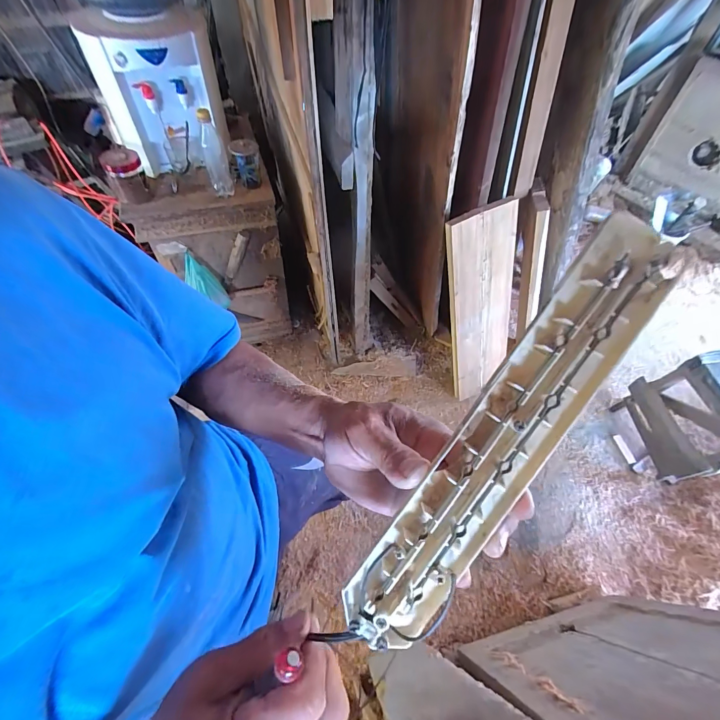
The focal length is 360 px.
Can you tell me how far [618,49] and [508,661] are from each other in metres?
1.264

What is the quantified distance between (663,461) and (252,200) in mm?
1718

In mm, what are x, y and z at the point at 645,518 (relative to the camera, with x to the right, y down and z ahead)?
(973, 542, 1227)

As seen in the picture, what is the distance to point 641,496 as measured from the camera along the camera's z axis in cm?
130.5

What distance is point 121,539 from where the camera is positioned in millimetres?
211

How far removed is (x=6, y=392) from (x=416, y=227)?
1.272 metres

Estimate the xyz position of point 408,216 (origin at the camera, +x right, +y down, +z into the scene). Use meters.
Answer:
(0.170, -0.502, 1.256)

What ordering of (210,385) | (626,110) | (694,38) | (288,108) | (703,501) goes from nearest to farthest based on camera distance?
1. (210,385)
2. (288,108)
3. (703,501)
4. (694,38)
5. (626,110)

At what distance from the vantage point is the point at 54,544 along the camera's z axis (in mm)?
179

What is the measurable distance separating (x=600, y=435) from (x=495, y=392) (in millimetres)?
1549

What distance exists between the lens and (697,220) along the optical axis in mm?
1846

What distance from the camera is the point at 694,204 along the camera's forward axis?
1735mm

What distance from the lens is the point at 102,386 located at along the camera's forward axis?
0.686 ft

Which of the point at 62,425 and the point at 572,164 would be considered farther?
the point at 572,164

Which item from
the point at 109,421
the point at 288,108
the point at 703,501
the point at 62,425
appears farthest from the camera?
the point at 703,501

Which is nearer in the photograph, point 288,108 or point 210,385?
point 210,385

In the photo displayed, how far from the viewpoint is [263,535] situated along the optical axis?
0.421 metres

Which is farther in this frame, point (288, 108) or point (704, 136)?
point (704, 136)

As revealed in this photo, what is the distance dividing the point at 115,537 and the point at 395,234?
126.8 centimetres

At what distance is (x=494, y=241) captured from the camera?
39.55 inches

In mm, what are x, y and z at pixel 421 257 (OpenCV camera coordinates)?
(230, -382, 1336)

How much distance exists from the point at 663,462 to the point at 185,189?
1929mm

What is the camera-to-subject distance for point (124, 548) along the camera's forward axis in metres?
0.215
